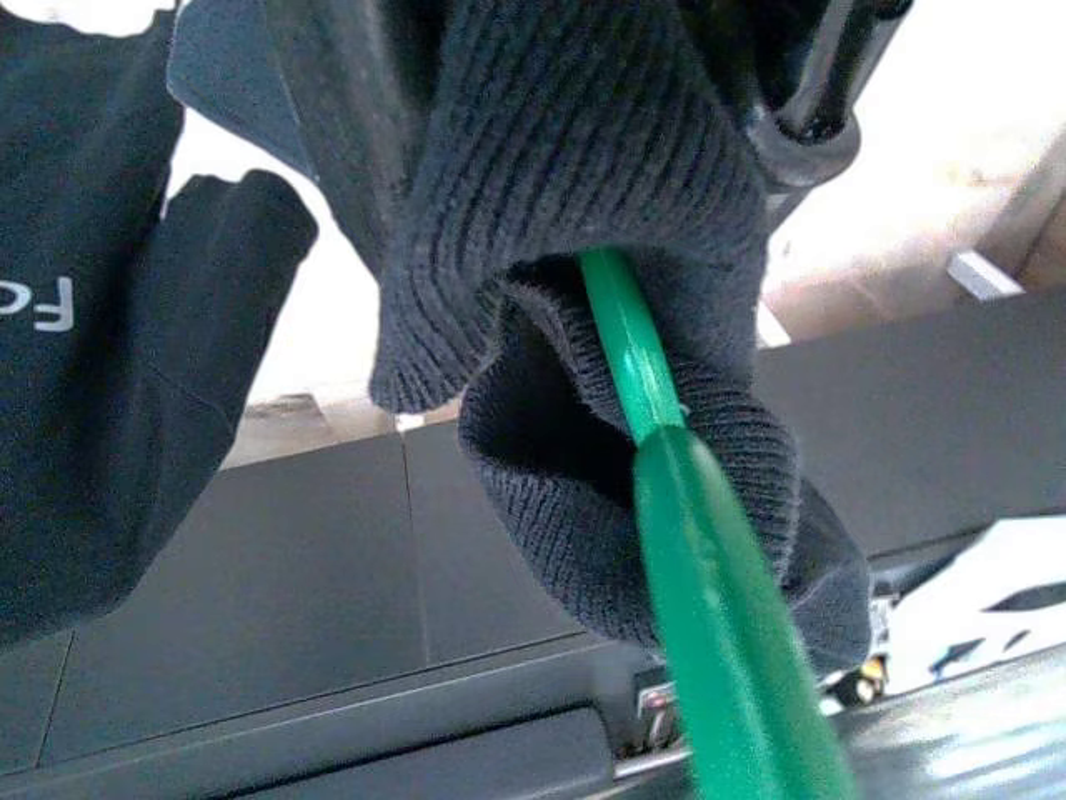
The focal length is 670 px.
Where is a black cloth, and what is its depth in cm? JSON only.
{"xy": [578, 132], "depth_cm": 5.5}
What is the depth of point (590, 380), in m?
0.080
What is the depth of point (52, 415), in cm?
28.7
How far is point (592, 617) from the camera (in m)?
0.091
